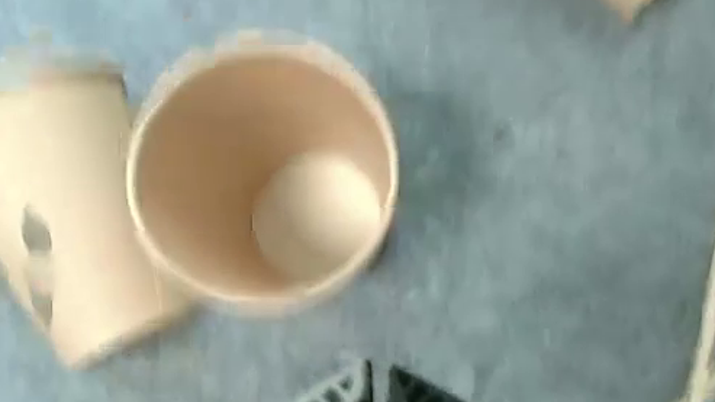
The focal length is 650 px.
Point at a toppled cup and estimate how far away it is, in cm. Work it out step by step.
Position in the image: (55, 234)
Edge pixels: (23, 77), (112, 350)
Span in pixels = sqrt((112 - 23)^2 + (350 - 77)^2) = 287 px
Real span ≈ 8.9 cm
Distance = focal length * real span / span in pixels = 650 * 8.9 / 287 = 20.2 cm
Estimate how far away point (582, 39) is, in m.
0.265
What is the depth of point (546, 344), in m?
0.259
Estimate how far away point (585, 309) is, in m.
0.260
